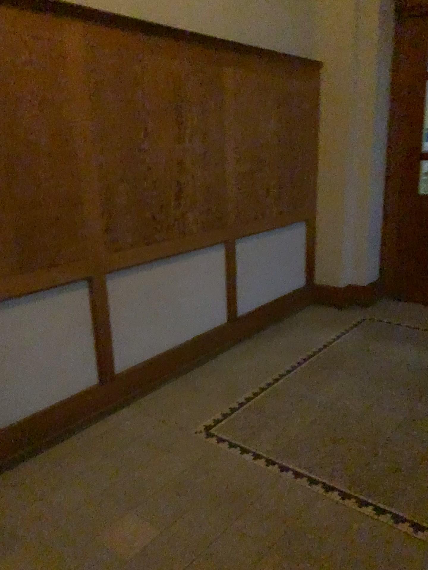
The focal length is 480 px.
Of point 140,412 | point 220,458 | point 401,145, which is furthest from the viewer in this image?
point 401,145

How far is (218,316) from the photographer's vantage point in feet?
12.1

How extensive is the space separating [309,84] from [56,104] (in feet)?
8.62

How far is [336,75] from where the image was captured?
13.9 feet

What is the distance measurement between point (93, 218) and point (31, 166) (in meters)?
0.44

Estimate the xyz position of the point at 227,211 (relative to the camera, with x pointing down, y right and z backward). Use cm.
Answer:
(-50, 11, -356)

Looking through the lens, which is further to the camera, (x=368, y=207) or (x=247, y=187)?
(x=368, y=207)

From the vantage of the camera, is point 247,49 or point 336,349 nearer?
point 247,49

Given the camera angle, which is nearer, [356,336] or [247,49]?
[247,49]

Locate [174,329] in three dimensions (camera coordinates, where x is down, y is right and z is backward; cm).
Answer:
(35, -27, -331)

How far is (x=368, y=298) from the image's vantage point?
4762mm

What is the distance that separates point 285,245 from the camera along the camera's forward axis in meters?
4.31

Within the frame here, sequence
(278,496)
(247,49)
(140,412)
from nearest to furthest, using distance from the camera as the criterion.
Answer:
(278,496)
(140,412)
(247,49)

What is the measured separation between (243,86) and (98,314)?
1973mm

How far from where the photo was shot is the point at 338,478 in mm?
2264

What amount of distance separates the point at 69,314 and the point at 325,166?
9.43 feet

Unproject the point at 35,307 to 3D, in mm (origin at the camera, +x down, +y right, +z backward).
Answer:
(148, -919, -2471)

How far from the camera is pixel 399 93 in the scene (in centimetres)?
439

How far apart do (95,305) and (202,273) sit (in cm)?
97

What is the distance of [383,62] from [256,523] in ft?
13.3

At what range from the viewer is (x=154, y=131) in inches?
113

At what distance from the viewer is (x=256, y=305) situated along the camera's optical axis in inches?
160

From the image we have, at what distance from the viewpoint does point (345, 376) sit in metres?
3.29
